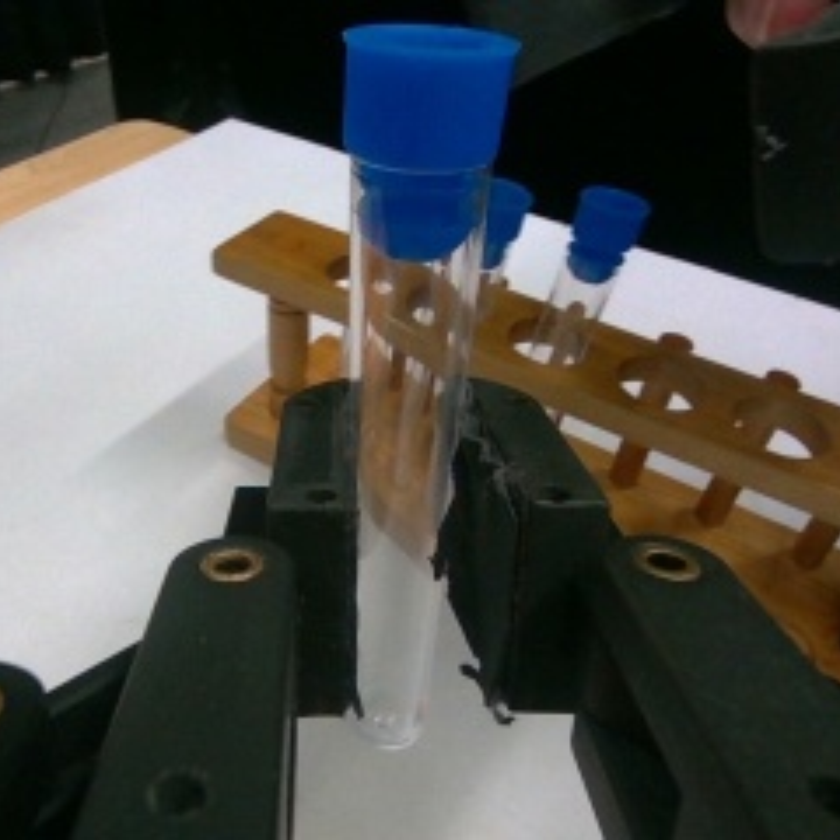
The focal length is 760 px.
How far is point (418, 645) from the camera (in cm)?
9.6
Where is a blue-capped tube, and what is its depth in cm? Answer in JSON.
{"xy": [428, 71], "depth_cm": 5.8}
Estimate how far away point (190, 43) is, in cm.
126.9
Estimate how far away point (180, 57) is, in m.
1.298
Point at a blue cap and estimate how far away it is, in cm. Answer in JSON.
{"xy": [614, 211], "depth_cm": 18.3}
